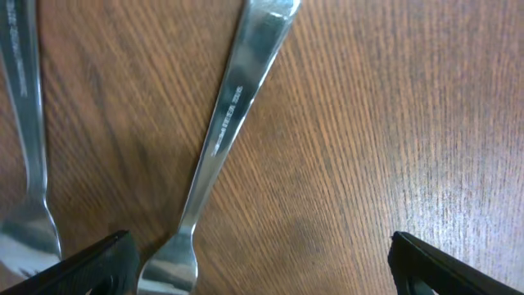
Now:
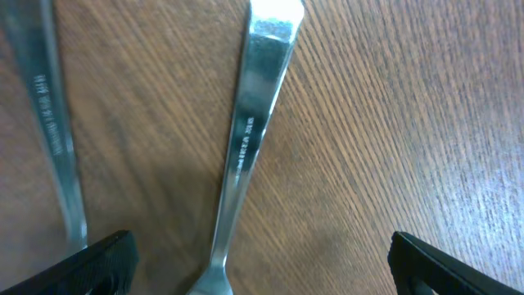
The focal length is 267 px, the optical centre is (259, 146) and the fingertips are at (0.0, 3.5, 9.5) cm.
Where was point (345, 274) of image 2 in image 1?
[307, 254]
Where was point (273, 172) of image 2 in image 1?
[253, 146]
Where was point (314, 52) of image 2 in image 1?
[312, 29]
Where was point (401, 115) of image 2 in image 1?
[384, 107]
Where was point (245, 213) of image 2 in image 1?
[219, 184]
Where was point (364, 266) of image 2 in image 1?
[326, 248]
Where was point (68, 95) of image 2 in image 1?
[41, 31]
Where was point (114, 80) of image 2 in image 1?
[97, 25]
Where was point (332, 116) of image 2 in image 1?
[320, 98]
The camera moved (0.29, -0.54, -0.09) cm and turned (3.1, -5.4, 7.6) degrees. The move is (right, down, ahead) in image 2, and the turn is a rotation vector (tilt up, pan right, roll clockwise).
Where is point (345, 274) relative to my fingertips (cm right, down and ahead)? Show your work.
In image 1: (307, 254)
Lens distortion: small
With the camera's turn undone = (307, 254) rotated by (-3.1, 5.4, -7.6) degrees = (351, 265)
Disparity in y = 265 - 274 = -9 px, too small to triangulate
Depth ~ 14.2 cm
Right of the camera = (x - centre x) * depth / focal length = (345 - 259) * 14.2 / 267 = 4.6 cm
Down from the camera = (y - centre y) * depth / focal length = (274 - 146) * 14.2 / 267 = 6.8 cm
Offset = (right, down, depth) - fingertips = (4.6, 6.8, 14.2) - (0.0, 3.5, 9.5) = (4.6, 3.3, 4.7) cm
Between the fingers? no
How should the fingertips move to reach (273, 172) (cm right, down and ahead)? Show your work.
In image 1: (253, 146)
Lens distortion: small
With the camera's turn undone = (253, 146) rotated by (-3.1, 5.4, -7.6) degrees = (279, 160)
Disparity in y = 160 - 172 = -12 px
Pixels from centre = 160 - 146 = 14 px
Depth = (focal length * move down - pixels from centre * move ahead) / disparity = (267 * (-0.54) - 14 * (-0.09)) / (-12) = (-144.18 - (-1.26)) / (-12) = -142.92 / (-12) = 11.9 cm
Right of the camera = (x - centre x) * depth / focal length = (273 - 259) * 11.9 / 267 = 0.6 cm
Down from the camera = (y - centre y) * depth / focal length = (172 - 146) * 11.9 / 267 = 1.2 cm
Offset = (right, down, depth) - fingertips = (0.6, 1.2, 11.9) - (0.0, 3.5, 9.5) = (0.6, -2.3, 2.4) cm
Between the fingers? no
